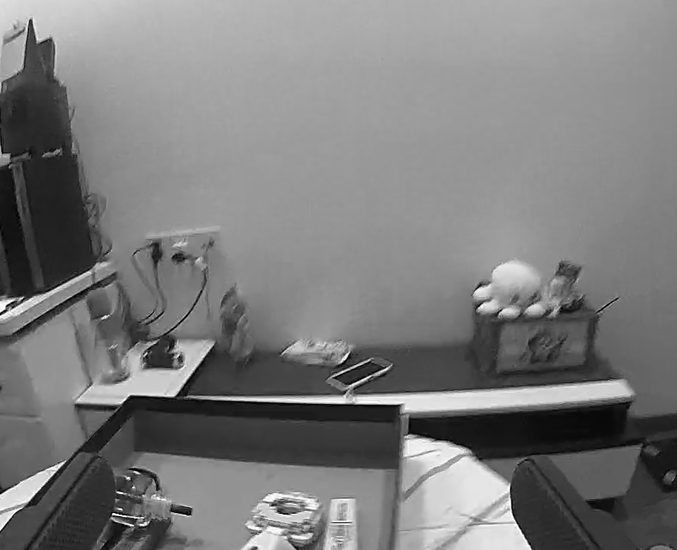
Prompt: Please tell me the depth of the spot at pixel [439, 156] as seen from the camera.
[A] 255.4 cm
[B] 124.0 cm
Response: B

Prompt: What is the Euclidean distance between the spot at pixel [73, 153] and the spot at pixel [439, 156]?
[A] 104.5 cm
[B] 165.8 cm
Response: A

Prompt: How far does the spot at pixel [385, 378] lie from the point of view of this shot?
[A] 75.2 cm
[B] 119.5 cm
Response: B

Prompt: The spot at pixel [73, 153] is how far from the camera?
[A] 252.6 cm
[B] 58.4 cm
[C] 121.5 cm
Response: C

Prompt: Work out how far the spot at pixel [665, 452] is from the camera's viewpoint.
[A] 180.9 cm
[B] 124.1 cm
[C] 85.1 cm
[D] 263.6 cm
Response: B

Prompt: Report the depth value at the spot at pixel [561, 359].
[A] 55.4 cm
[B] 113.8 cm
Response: B

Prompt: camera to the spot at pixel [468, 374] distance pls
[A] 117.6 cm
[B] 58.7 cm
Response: A

